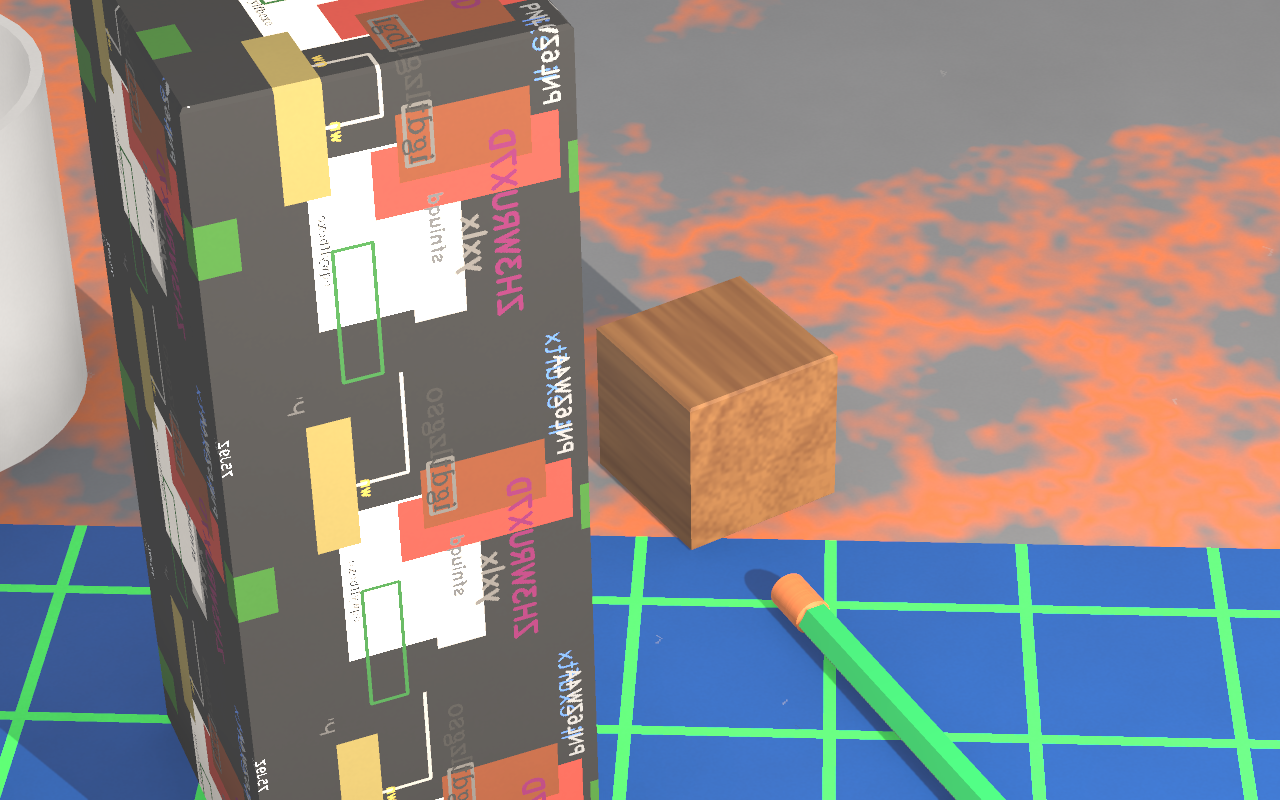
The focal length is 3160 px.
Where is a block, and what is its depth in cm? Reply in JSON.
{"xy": [717, 411], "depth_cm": 70.6}
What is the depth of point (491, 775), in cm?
61.9
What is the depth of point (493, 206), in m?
0.546
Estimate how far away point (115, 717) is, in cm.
68.1
